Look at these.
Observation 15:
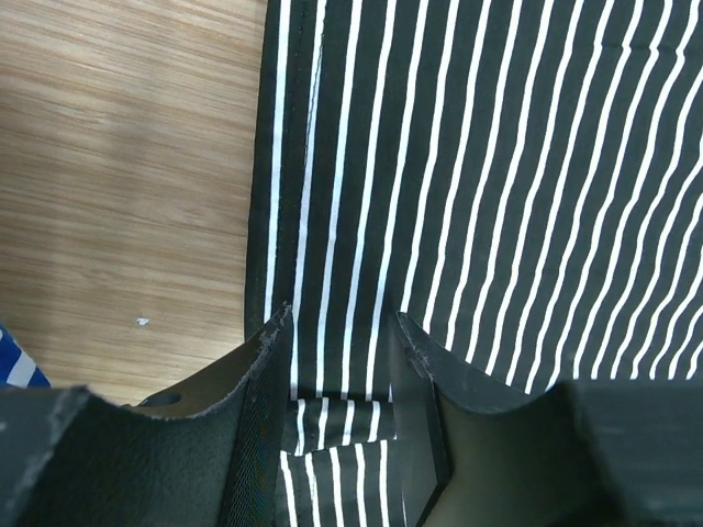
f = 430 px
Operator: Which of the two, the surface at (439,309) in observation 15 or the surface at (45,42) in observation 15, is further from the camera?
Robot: the surface at (439,309) in observation 15
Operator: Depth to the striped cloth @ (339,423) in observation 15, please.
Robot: 0.167 meters
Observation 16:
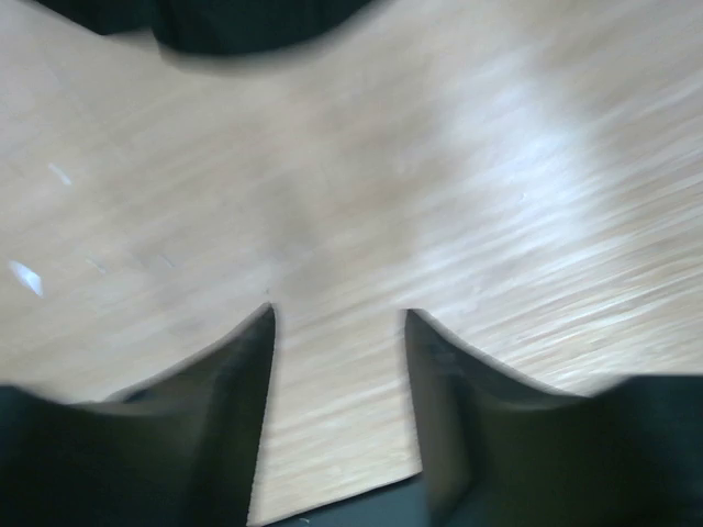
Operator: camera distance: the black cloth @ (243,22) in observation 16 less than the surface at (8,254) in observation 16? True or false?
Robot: true
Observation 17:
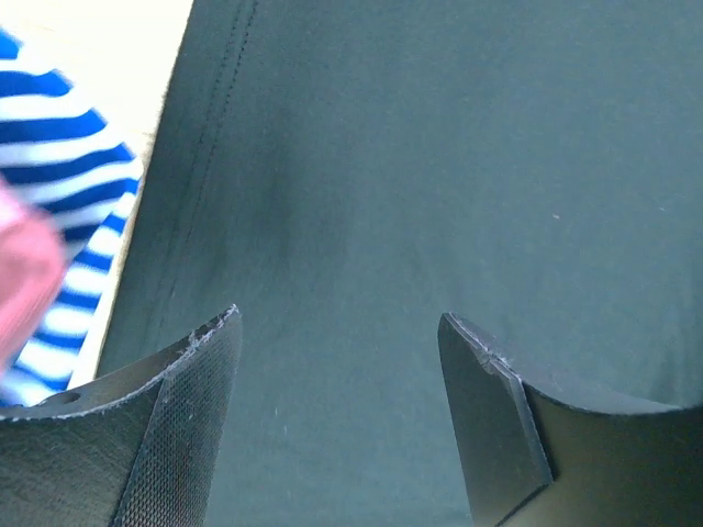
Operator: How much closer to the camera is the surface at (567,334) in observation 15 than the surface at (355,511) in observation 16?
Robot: 0.132 meters
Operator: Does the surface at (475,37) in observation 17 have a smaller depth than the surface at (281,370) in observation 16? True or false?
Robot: true
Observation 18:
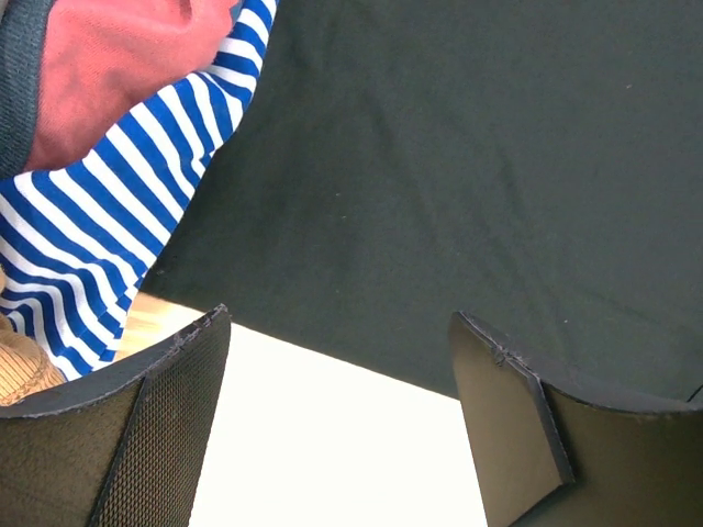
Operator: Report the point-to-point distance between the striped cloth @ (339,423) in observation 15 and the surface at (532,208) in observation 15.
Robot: 0.107 meters
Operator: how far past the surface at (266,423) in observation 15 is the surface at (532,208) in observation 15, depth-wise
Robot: 0.059 meters
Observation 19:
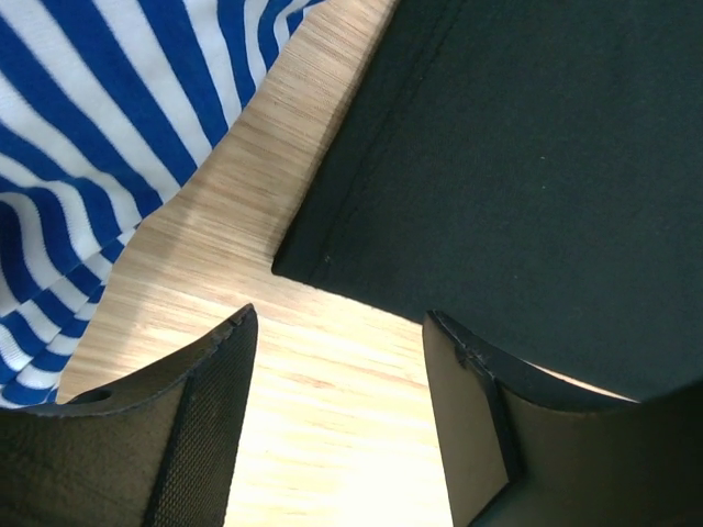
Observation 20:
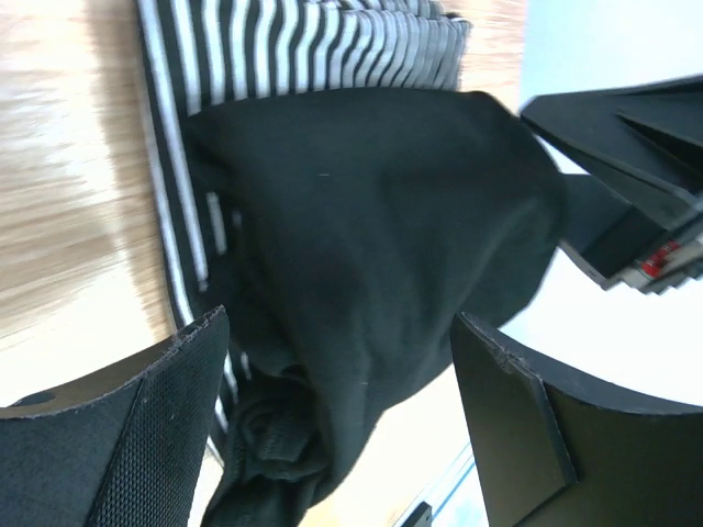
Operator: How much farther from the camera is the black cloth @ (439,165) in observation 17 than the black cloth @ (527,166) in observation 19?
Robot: 0.046 meters
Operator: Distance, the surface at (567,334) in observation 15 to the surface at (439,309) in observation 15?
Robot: 0.056 meters
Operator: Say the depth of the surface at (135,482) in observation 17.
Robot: 0.072 meters
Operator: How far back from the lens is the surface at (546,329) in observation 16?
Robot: 0.267 meters
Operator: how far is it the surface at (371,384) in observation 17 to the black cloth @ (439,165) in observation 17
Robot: 0.129 meters
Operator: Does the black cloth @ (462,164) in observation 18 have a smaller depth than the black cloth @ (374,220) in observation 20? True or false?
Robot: false
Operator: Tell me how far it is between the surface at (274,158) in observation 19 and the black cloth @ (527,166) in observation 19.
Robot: 0.107 meters
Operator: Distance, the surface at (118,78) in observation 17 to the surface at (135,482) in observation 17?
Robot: 0.144 meters
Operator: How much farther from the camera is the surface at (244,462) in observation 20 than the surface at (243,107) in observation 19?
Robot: 0.111 meters
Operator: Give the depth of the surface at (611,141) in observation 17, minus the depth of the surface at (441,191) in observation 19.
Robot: 0.106 meters
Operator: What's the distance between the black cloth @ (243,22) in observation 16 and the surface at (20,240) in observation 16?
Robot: 0.195 meters
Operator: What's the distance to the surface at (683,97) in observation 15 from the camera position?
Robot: 0.143 meters
